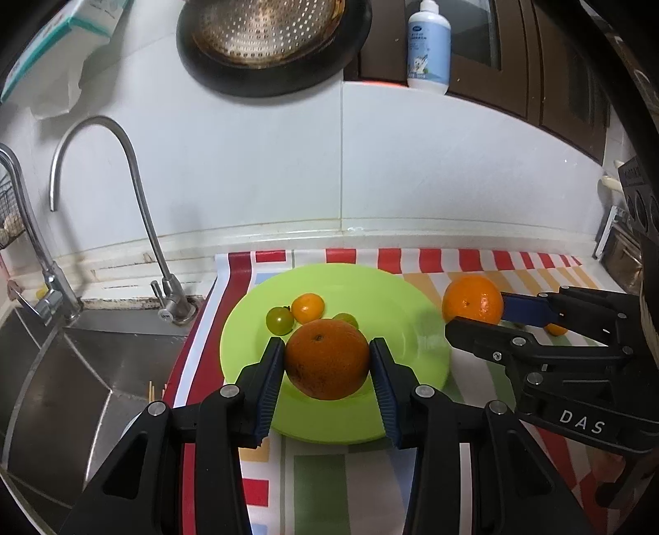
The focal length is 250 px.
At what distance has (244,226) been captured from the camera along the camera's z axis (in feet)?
1.081

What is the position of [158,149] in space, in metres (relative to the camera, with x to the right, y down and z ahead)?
(-0.221, -0.171, 0.247)

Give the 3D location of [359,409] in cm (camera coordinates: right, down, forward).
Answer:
(2.5, 10.0, 17.5)

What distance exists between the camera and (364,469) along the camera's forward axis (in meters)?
0.142

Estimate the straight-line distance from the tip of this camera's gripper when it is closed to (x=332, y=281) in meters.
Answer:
0.172

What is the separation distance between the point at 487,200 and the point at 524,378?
0.349 m

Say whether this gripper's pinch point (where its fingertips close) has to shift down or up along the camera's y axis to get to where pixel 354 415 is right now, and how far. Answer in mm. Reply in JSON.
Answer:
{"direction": "down", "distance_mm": 67}

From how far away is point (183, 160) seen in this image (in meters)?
0.263

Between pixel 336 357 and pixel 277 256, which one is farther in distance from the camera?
pixel 277 256

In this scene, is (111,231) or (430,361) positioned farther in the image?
(111,231)

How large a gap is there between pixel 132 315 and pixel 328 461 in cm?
32.6

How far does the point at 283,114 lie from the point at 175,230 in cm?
22.1

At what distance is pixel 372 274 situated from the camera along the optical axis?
301mm

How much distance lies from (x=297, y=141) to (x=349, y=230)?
5.50 inches

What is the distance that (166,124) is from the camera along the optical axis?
0.749 feet

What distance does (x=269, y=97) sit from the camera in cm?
23.2

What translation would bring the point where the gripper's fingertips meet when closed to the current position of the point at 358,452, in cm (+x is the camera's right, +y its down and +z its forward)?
(2.3, 9.2, 2.4)

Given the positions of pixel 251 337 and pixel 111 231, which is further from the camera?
pixel 111 231

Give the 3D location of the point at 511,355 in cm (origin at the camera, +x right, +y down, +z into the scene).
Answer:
(8.2, 3.4, 8.7)

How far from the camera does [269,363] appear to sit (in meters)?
0.094

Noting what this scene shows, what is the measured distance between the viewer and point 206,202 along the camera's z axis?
302 millimetres

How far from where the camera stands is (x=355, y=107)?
0.247 m

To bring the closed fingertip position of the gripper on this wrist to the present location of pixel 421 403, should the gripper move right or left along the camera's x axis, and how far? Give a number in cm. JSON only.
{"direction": "right", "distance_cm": 3.0}

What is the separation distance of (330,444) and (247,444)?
0.116 metres

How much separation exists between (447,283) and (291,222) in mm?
226

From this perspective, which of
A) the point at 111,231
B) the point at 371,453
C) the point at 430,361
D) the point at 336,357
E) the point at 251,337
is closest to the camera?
the point at 336,357

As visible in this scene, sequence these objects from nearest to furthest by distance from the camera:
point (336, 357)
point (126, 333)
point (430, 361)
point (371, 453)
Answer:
1. point (336, 357)
2. point (371, 453)
3. point (430, 361)
4. point (126, 333)
